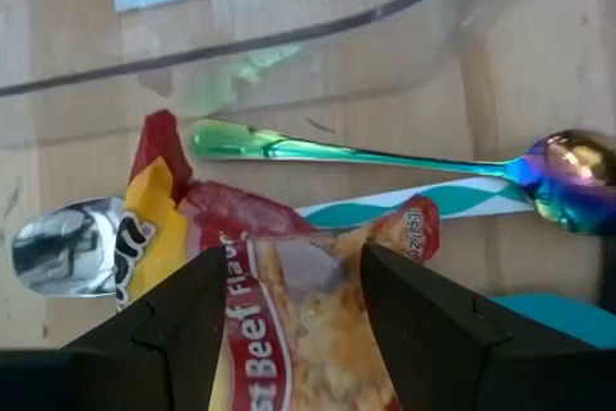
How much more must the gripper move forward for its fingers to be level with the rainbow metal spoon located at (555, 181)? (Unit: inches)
1.3 in
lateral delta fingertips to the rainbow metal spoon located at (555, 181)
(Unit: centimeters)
Right 9.1 cm
